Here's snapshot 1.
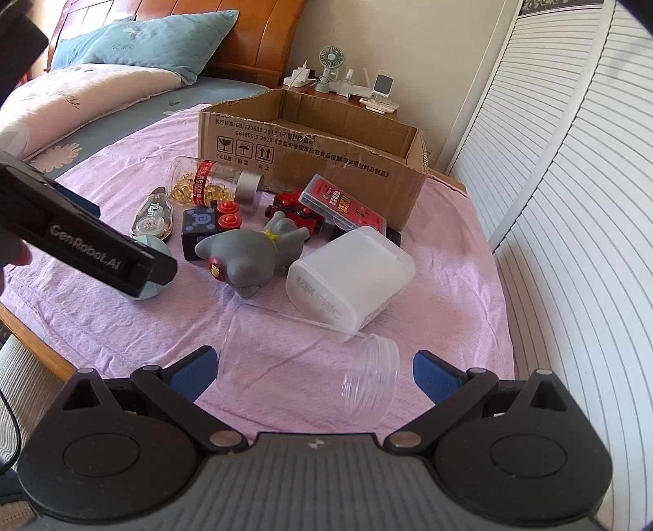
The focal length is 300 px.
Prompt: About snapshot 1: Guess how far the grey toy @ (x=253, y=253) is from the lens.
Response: About 199 millimeters

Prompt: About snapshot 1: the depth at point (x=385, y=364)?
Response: About 204 millimeters

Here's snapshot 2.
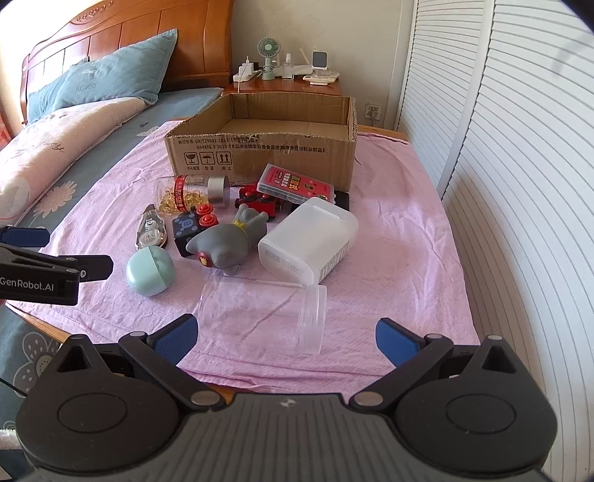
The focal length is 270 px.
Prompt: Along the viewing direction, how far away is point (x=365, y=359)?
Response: About 206 millimeters

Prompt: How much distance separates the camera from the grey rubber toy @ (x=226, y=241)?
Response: About 242 millimeters

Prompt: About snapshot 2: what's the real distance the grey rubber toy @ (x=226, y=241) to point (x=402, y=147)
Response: About 408 millimeters

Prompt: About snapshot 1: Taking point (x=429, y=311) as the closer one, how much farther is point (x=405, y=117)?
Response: About 973 millimeters

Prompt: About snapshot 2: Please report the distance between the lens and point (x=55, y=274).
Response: About 115 millimeters

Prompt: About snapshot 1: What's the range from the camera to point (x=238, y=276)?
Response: About 187 millimeters

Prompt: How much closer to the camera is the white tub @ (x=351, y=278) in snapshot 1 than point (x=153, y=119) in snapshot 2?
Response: 618 millimeters

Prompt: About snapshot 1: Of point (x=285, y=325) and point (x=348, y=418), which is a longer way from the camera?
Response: Point (x=285, y=325)

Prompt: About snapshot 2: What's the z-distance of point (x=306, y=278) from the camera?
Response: About 239 millimeters

